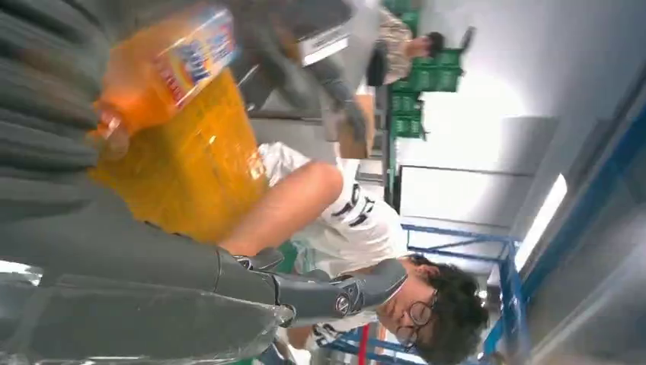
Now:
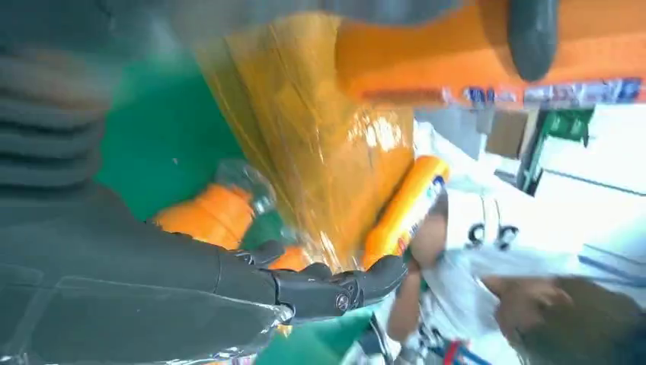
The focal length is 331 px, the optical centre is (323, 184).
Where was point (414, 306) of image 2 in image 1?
hidden
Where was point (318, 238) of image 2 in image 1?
hidden
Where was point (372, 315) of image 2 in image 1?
hidden
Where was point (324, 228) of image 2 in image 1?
hidden
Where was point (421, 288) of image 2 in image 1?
hidden
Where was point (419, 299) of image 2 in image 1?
hidden
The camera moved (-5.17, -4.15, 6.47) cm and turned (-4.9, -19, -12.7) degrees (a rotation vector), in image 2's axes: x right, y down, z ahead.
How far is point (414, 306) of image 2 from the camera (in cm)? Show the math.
Match in image 1: hidden, so can't triangulate
Estimated depth ≈ 93.3 cm
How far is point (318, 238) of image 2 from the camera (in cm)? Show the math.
Match in image 1: hidden, so can't triangulate
Estimated depth ≈ 47.1 cm
